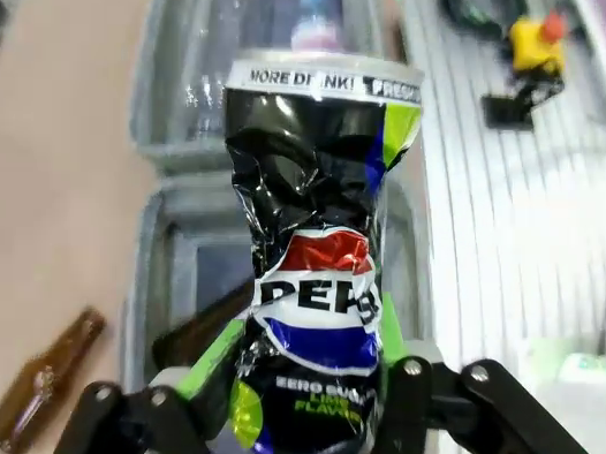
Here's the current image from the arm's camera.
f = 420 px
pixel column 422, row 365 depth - 10.6 centimetres
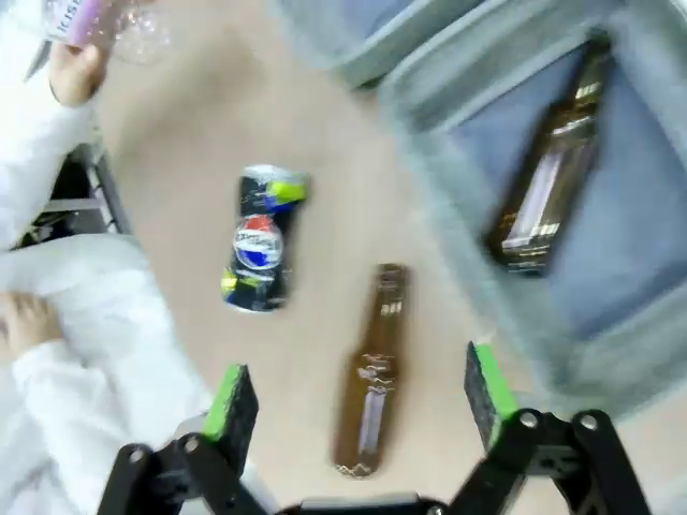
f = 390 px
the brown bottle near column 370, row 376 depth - 30.7 centimetres
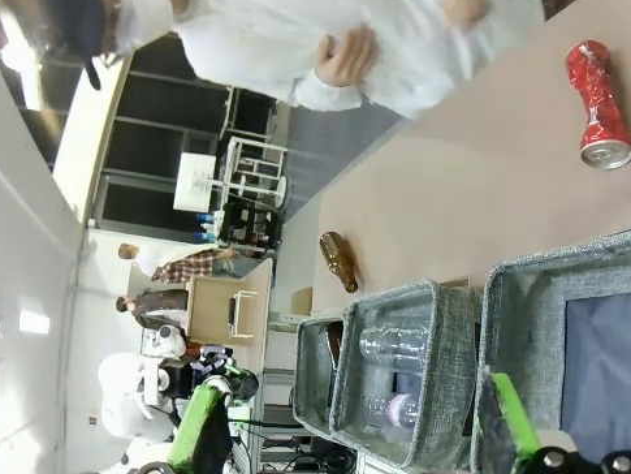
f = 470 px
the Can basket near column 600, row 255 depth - 32.2 centimetres
